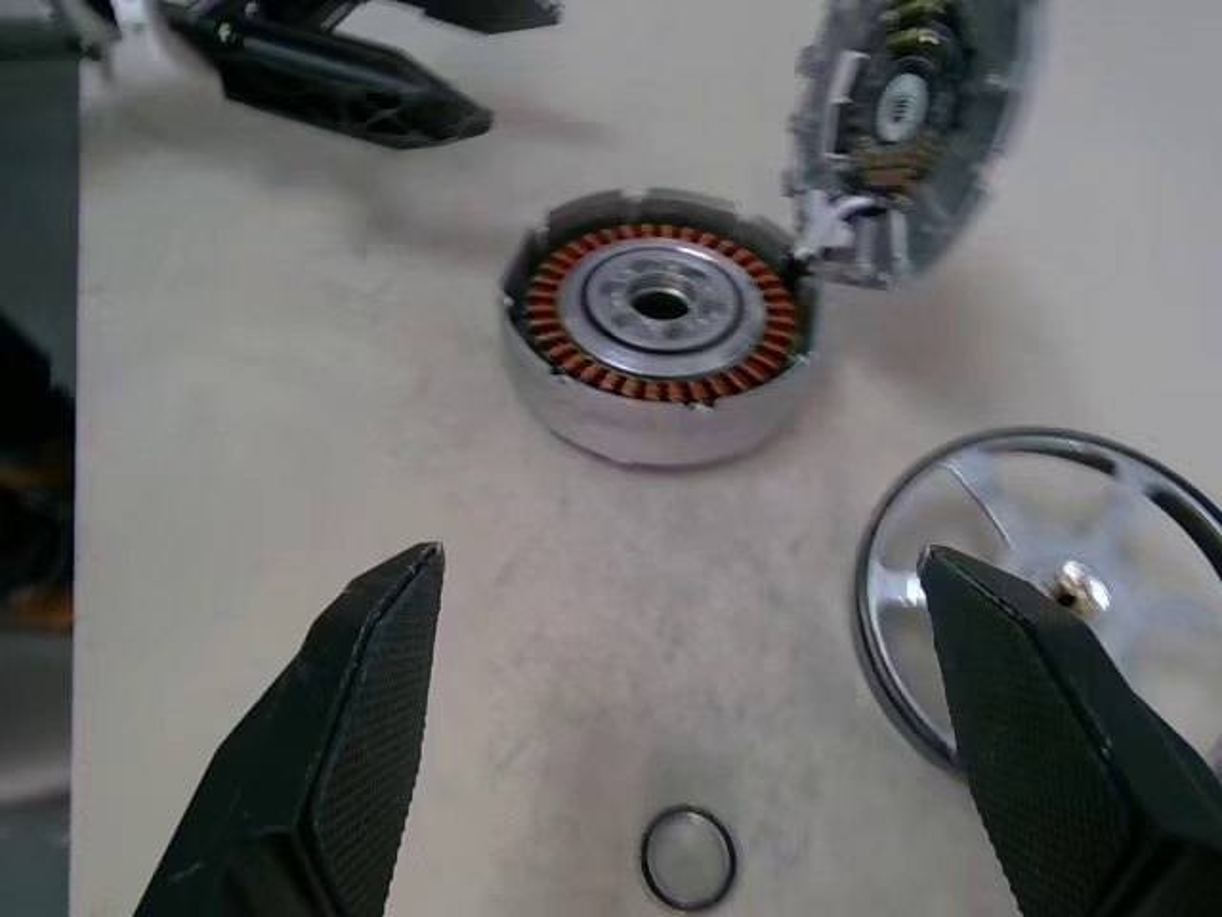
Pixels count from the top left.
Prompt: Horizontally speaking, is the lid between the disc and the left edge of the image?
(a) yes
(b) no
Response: b

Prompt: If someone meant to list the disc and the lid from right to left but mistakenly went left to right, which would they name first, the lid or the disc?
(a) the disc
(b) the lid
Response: a

